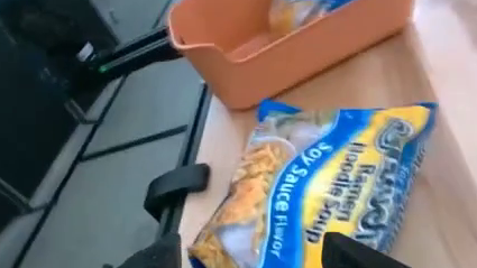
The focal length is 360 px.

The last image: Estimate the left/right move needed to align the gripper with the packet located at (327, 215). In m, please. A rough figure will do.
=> right 0.05 metres
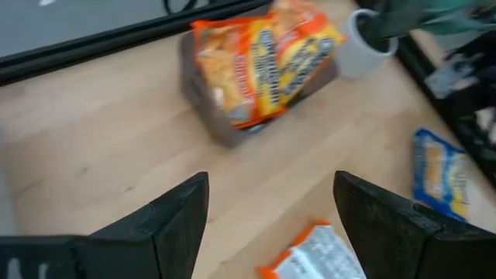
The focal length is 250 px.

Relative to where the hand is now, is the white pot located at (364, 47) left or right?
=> right
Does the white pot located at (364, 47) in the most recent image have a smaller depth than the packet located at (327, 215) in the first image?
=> no
